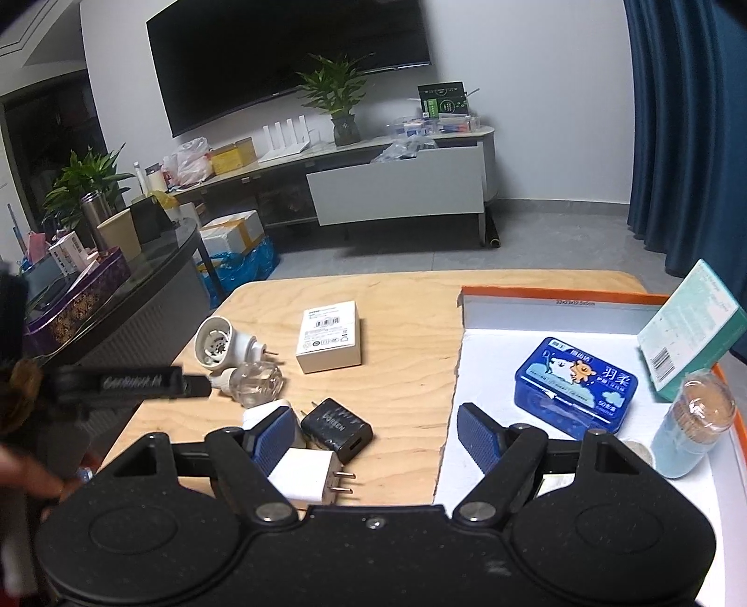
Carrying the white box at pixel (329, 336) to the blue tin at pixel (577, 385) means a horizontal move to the right in the frame.
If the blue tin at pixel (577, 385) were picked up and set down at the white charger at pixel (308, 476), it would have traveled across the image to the left.
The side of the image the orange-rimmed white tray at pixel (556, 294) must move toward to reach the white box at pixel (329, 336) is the left.
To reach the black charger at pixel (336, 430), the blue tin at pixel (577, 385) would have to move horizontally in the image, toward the left.
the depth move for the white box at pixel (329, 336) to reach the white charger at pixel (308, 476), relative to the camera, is closer
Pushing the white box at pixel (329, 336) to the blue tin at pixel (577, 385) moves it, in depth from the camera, closer
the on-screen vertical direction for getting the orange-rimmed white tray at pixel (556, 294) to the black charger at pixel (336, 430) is down
